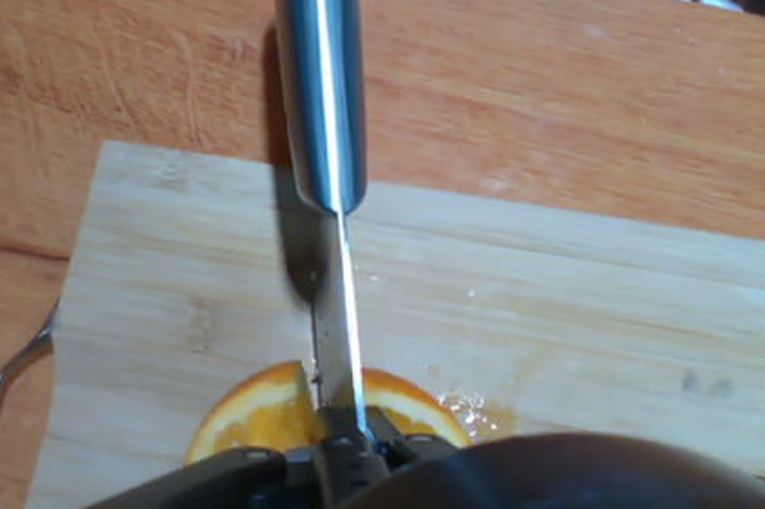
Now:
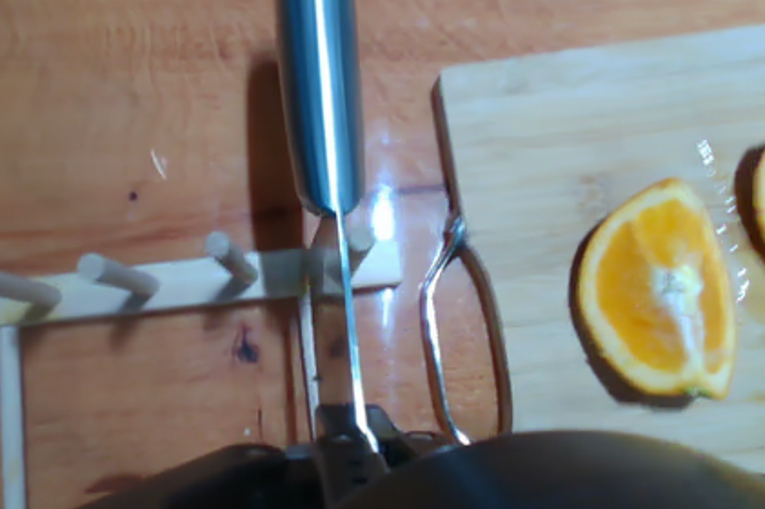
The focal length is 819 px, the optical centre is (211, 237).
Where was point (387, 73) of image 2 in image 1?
[51, 123]
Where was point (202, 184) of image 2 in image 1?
out of view
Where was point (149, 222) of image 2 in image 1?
out of view
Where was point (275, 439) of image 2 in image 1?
out of view
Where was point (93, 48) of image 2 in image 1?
out of view
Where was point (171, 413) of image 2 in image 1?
out of view
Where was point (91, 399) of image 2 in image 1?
out of view
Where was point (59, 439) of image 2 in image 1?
out of view
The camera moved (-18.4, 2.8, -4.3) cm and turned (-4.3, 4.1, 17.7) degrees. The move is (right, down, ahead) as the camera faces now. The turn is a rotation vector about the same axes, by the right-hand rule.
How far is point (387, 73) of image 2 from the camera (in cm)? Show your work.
In image 1: (51, 123)
Lens distortion: small
Corrected for the turn = (51, 123) rotated by (4.3, -4.1, -17.7) degrees = (-50, 123)
Parallax in x = -50 − 387 = -437 px
Pixels from centre = -50 − 211 = -261 px
Depth = (focal length × move right − pixels from centre × move ahead) / parallax = (819 × (-18.4) − (-261) × (-4.3)) / (-437) = (-15069.6 − 1122.3) / (-437) = -16191.9 / (-437) = 37.1 cm
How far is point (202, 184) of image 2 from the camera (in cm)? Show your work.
In image 1: out of view, so can't triangulate
Depth by eye ≈ 37.2 cm
